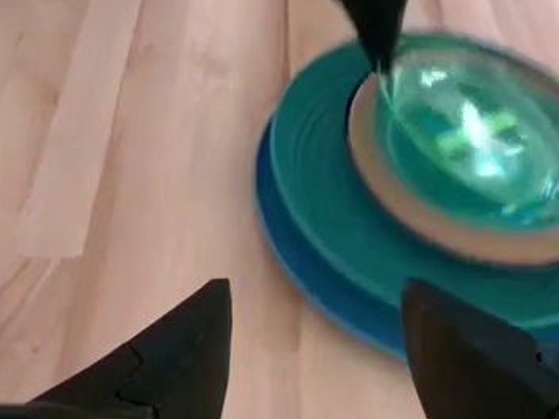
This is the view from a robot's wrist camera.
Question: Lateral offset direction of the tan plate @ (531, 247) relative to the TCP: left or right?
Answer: right

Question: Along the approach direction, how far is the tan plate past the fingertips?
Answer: 183 mm

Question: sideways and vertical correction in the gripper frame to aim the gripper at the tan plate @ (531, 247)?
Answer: right: 142 mm and down: 74 mm

